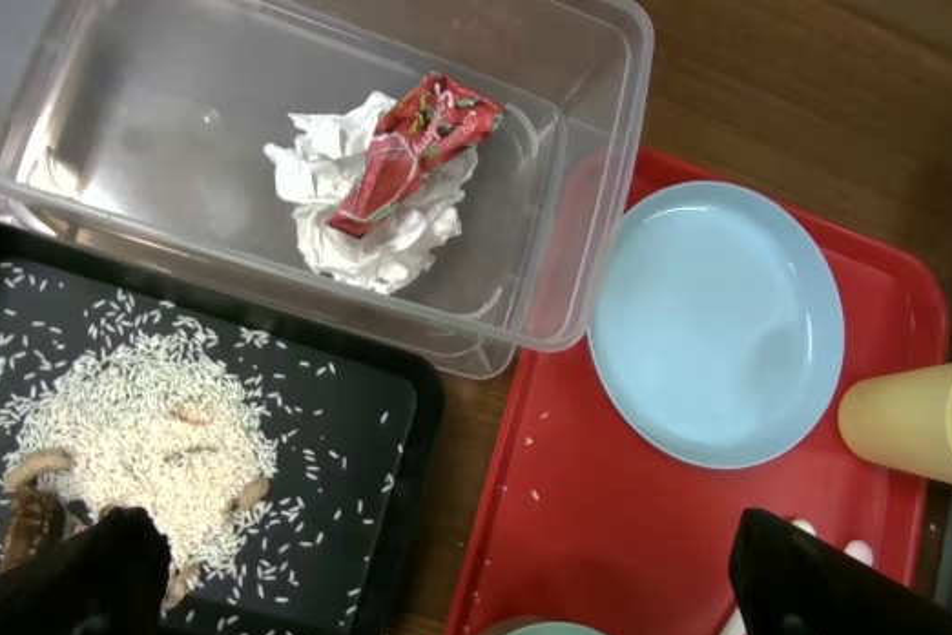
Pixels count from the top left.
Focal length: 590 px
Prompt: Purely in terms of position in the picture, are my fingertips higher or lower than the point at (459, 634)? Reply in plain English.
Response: In the picture, the fingertips appear higher than the point at (459, 634).

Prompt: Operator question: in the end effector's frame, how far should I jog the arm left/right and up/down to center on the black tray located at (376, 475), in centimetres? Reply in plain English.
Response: To center the black tray located at (376, 475) on the tool axis, the gripper moves 4.2 centimetres to the left and 15.2 centimetres down.

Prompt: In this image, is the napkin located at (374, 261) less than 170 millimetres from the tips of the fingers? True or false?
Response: False.

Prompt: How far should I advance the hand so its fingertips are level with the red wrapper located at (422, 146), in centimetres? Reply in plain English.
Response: To be level with the red wrapper located at (422, 146), the gripper must still advance 27.3 centimetres.

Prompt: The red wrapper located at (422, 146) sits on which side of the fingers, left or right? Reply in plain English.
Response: To line up with the red wrapper located at (422, 146), the gripper must shift left.

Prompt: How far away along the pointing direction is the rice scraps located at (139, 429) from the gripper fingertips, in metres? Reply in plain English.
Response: The axial distance from the jaws to the rice scraps located at (139, 429) is 0.189 metres.

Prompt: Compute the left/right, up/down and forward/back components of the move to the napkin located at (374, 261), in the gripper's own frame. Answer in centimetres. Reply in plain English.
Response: The hand-frame displacement from the fingertips to the napkin located at (374, 261) is 3.9 centimetres to the left, 3.2 centimetres down and 22.3 centimetres forward.

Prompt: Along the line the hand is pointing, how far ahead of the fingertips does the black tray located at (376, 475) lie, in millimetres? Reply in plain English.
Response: For the fingertips to be even with the black tray located at (376, 475), the arm must advance 198 millimetres.

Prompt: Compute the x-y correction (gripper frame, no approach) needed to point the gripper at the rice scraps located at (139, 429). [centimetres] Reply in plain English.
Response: The alignment correction needed for the rice scraps located at (139, 429) in the gripper's own frame is 16.7 centimetres to the left and 11.5 centimetres down.

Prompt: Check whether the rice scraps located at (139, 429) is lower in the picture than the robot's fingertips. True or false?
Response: False.

